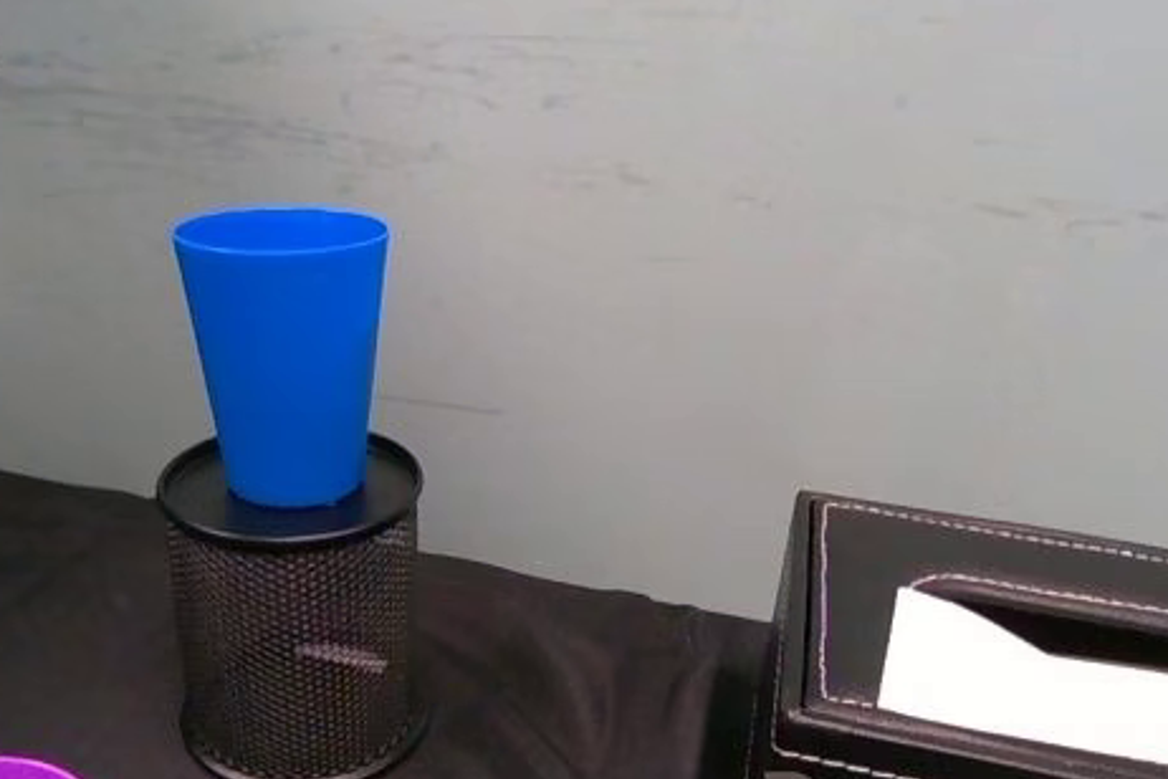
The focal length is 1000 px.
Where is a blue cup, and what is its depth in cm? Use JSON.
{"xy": [281, 279], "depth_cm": 26.6}
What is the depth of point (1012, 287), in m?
0.619
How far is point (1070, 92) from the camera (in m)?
0.568
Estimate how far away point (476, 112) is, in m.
0.670
